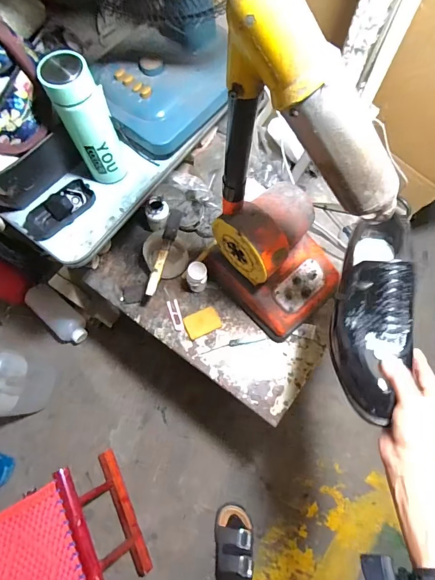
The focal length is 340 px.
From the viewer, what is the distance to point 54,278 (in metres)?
0.737

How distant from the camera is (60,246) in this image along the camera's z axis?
55.6 cm

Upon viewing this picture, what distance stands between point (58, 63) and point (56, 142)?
0.142 m

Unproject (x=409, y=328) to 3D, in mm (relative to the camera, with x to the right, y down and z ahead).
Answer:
(223, 44, 396)

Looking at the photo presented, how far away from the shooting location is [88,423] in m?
1.005

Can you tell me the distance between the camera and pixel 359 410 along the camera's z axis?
382 mm

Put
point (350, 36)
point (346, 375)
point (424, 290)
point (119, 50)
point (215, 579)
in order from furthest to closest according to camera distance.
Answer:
point (424, 290)
point (215, 579)
point (119, 50)
point (350, 36)
point (346, 375)

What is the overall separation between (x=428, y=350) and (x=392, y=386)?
2.826 ft

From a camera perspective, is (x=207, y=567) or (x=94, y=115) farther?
(x=207, y=567)

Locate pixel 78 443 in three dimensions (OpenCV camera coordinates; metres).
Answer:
(-0.403, 0.444, 0.986)

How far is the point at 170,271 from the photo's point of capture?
0.719 meters

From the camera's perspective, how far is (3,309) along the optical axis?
1086 mm

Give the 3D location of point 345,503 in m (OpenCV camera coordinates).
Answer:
(0.359, 0.599, 0.953)

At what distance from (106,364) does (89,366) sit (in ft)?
0.174

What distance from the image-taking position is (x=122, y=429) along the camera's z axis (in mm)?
997

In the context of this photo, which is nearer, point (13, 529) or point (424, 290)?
point (13, 529)

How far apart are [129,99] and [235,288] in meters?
0.387

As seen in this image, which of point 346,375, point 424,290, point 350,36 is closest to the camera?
point 346,375

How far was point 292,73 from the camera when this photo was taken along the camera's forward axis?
0.274 meters

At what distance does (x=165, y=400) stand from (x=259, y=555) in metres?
0.479

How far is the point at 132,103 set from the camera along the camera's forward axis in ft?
1.903

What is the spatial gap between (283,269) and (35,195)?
0.456 metres

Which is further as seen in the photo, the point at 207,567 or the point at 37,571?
the point at 207,567
